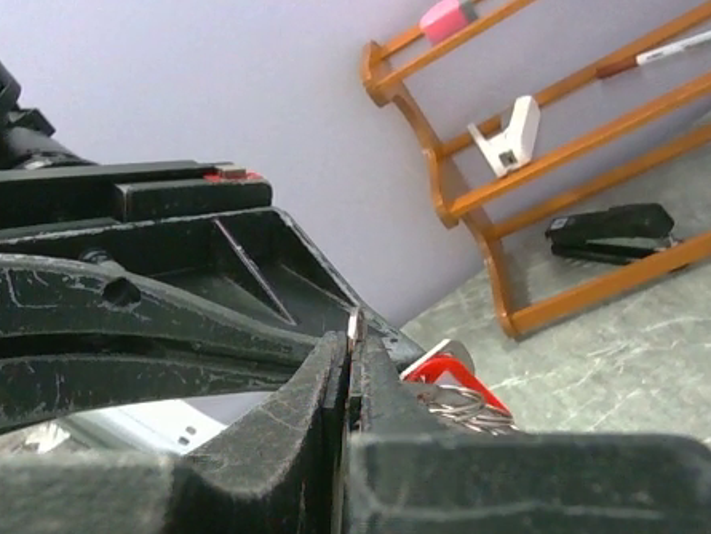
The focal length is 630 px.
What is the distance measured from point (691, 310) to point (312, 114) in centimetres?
43.6

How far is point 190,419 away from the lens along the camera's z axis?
535mm

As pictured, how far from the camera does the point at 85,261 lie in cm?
17.1

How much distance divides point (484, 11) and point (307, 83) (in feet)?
0.659

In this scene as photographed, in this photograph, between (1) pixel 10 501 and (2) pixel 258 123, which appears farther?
(2) pixel 258 123

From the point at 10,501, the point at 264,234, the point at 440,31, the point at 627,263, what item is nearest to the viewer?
the point at 10,501

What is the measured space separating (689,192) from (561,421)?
303 millimetres

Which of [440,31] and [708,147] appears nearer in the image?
[440,31]

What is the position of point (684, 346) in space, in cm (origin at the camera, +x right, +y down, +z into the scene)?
(29.4, 7.1, 54.8)

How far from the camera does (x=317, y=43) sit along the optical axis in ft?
2.184

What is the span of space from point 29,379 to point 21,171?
0.059 metres

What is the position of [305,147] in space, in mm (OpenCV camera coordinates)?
(-56, -135, 718)

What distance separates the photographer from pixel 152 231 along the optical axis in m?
0.185

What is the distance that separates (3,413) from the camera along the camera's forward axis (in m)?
0.168

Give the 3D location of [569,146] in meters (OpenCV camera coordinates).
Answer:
(0.200, -0.113, 0.581)

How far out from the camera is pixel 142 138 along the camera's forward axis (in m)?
0.684

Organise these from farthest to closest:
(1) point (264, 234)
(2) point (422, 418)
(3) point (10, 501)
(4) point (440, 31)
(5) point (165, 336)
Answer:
1. (4) point (440, 31)
2. (1) point (264, 234)
3. (5) point (165, 336)
4. (2) point (422, 418)
5. (3) point (10, 501)

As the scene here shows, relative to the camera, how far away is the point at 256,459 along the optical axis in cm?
7.7

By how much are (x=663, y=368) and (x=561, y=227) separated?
0.657 ft

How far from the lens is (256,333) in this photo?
0.164 meters

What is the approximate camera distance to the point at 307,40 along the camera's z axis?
2.177 ft

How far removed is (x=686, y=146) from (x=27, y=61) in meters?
0.713

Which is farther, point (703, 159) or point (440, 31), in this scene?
point (703, 159)
